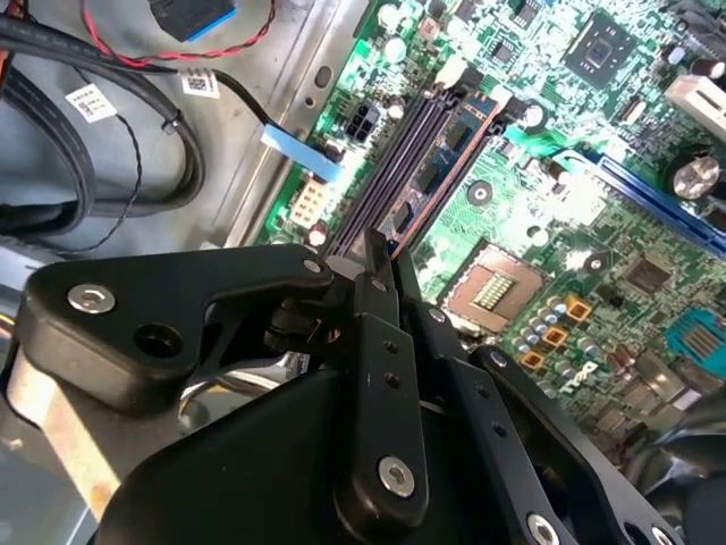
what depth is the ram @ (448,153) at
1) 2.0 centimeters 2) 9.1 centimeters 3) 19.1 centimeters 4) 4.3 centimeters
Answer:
3)
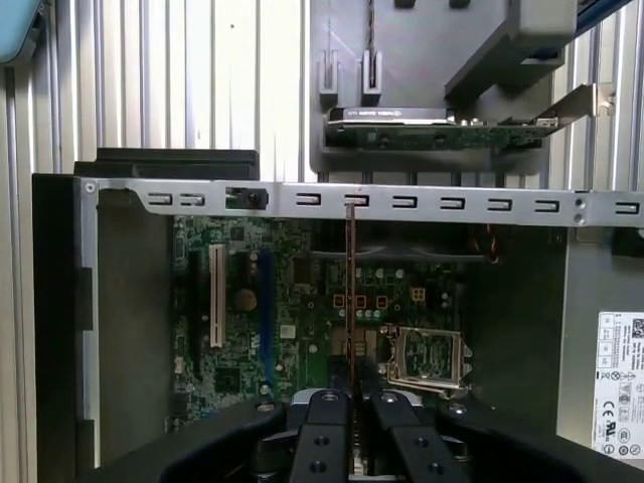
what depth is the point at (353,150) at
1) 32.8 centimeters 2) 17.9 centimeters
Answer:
1)
